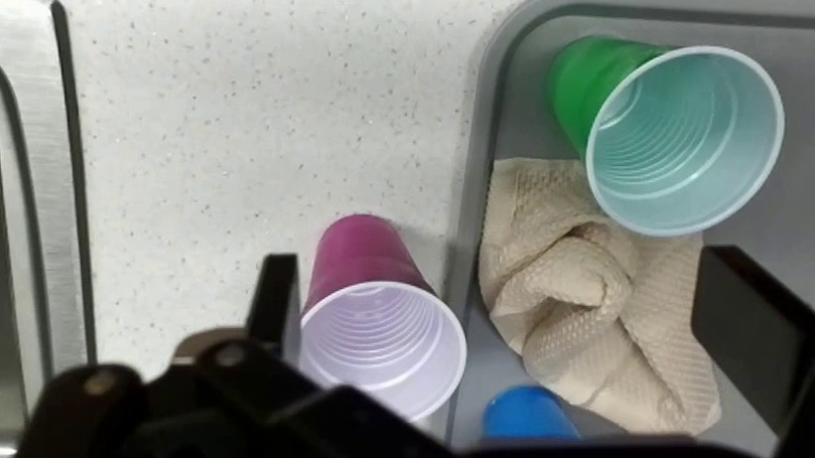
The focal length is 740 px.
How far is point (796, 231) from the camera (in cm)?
50.5
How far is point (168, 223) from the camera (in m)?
0.470
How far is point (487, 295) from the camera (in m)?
0.482
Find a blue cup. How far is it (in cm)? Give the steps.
Location: (528, 414)
Endpoints: (484, 412), (564, 412)
Span in the image = 564 − 484 = 80 px
Actual span ≈ 5.6 cm
Distance = focal length × actual span ÷ span in the image = 740 × 5.6 ÷ 80 = 51.8 cm
